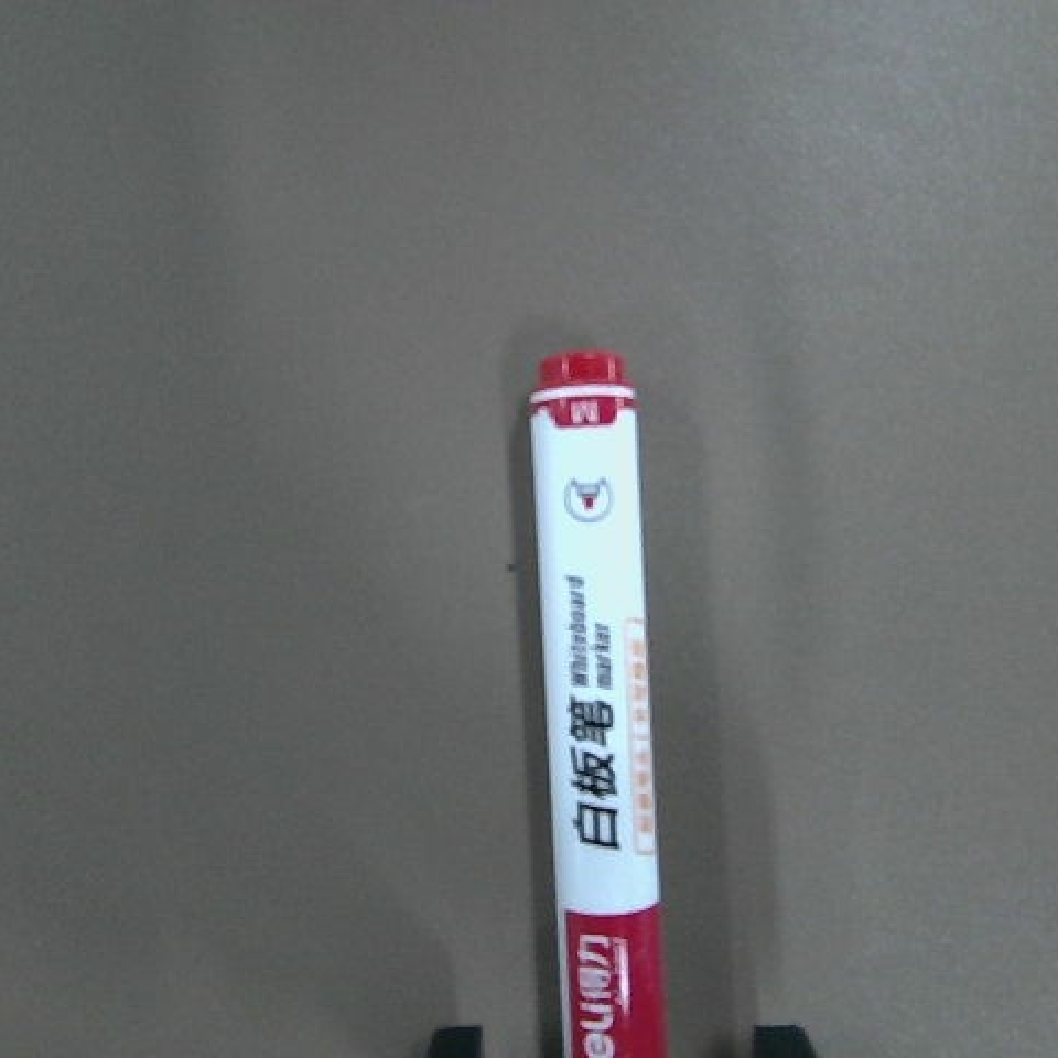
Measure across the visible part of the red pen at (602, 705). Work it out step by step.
Actual span ~ 1.5 cm
Edge pixels: (544, 708), (648, 703)
Span in the image = sqrt((648 - 544)**2 + (708 - 703)**2) = 104 px
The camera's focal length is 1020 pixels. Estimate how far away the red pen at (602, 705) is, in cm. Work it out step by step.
Depth = focal length * actual span / span in the image = 1020 * 1.5 / 104 = 14.7 cm
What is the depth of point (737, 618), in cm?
15.9
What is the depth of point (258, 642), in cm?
15.9
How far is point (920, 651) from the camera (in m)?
0.159
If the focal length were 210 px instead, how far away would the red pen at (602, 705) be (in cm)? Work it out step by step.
Depth = focal length * actual span / span in the image = 210 * 1.5 / 104 = 3.0 cm
